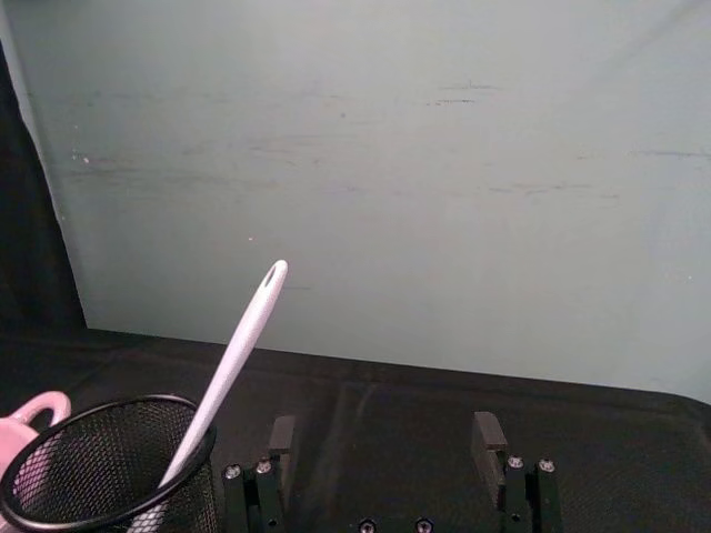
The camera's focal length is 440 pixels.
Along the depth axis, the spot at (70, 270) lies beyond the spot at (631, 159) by 0.268 m.
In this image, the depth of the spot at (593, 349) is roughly 0.717 m.
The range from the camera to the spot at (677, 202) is 0.616 m.
